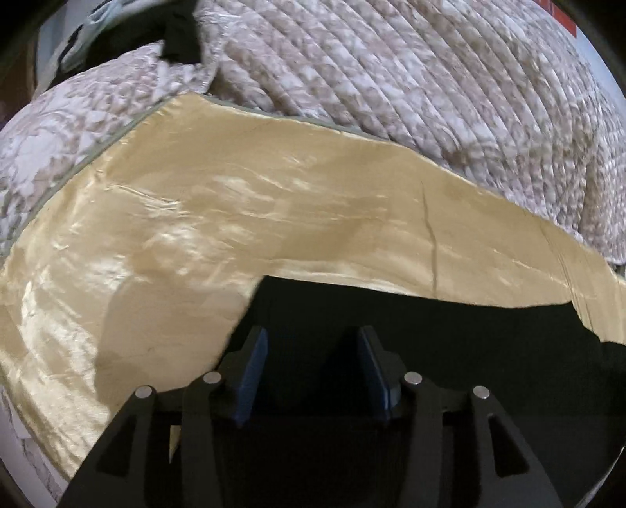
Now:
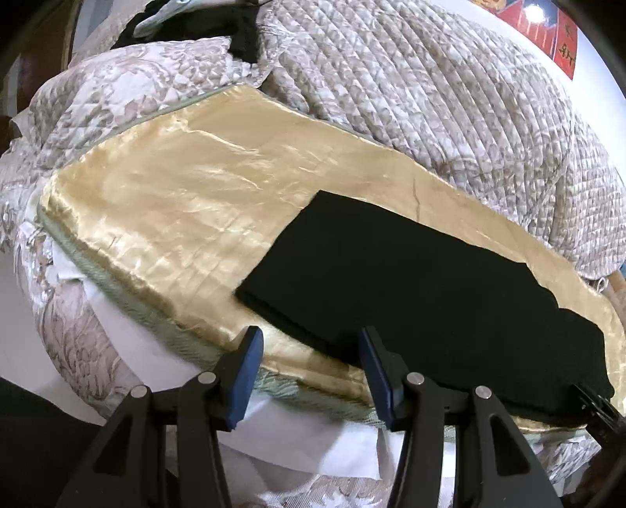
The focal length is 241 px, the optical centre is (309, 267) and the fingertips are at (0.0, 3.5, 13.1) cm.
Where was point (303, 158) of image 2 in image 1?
[252, 195]
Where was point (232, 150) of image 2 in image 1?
[149, 210]
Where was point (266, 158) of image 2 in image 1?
[193, 218]
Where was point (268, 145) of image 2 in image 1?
[200, 184]
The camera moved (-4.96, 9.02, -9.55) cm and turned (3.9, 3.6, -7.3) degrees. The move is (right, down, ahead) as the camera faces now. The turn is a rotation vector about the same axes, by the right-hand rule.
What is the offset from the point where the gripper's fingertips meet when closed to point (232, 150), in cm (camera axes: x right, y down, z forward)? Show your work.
In image 1: (149, 210)
Lens distortion: too large to triangulate
Depth by eye ~ 26.0 cm
Right of the camera ~ -9.3 cm
Down from the camera ~ -14.5 cm
From the fingertips = (right, down, depth) - fingertips = (-9.3, -14.5, 26.0) - (0.0, 3.5, 13.1) = (-9.3, -18.0, 12.9) cm
Is that point where the fingertips would close? no
